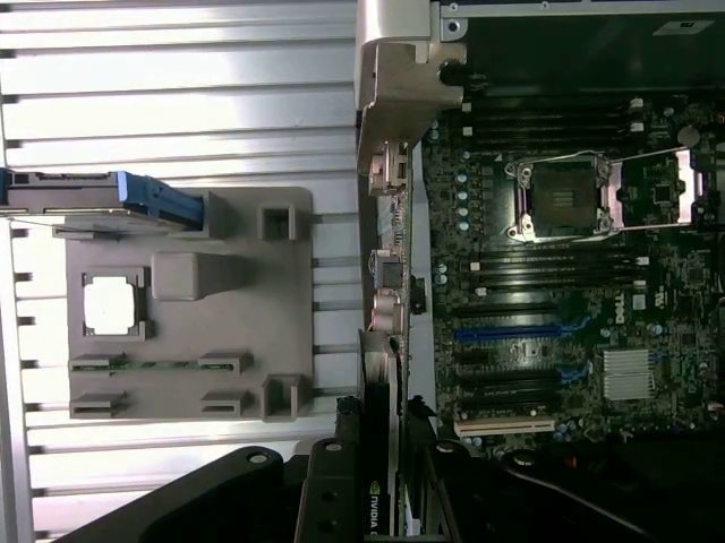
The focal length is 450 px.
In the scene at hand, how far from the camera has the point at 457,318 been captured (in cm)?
39.5

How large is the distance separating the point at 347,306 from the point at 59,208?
23.6 cm

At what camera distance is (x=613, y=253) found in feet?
1.296

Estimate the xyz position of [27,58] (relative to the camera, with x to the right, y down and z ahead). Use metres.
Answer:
(-0.301, -0.198, 0.398)

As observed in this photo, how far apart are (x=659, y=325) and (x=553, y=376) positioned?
4.10 inches

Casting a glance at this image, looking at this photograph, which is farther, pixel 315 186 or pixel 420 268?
pixel 315 186

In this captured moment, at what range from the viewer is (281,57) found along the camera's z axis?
0.400 m

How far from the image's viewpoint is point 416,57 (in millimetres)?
113

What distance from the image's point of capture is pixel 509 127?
388 millimetres

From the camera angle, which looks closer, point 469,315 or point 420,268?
point 420,268

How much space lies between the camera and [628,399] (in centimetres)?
40.1

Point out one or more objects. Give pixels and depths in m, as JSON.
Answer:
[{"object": "gpu", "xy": [378, 385], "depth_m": 0.142}]

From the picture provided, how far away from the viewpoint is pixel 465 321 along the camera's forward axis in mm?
395

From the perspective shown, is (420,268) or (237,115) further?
(237,115)

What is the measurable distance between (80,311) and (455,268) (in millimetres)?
336

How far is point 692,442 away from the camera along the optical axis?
0.378m

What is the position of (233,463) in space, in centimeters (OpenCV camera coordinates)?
(-2.8, 4.0, 9.6)

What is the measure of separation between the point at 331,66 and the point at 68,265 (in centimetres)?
29.7
